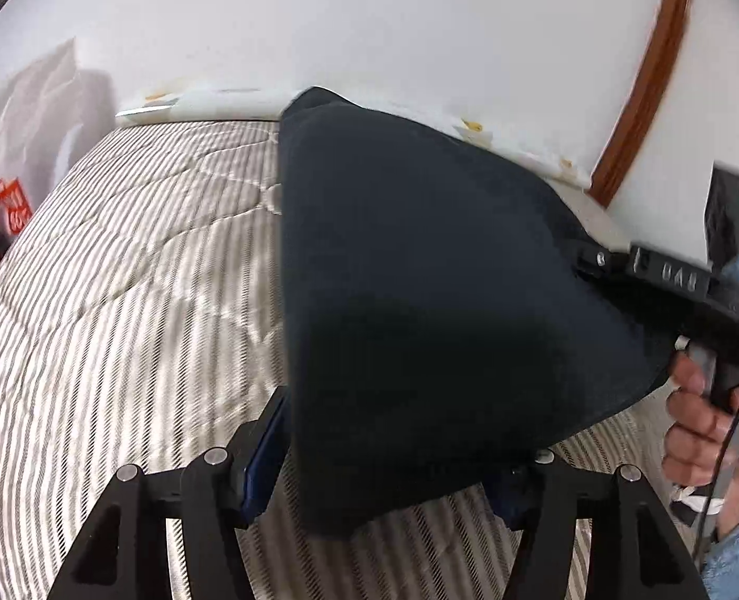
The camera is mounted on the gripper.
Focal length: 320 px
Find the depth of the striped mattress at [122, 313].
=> ~14.3 centimeters
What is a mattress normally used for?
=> A mattress is normally used for sleeping or lying on.
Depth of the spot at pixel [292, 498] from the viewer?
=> ~10.6 centimeters
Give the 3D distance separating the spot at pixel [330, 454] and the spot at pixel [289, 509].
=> ~4.1 centimeters
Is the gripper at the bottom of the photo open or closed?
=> The gripper is open, with its two fingers wide apart.
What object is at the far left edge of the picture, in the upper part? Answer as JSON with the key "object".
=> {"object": "white plastic bag with a red print"}
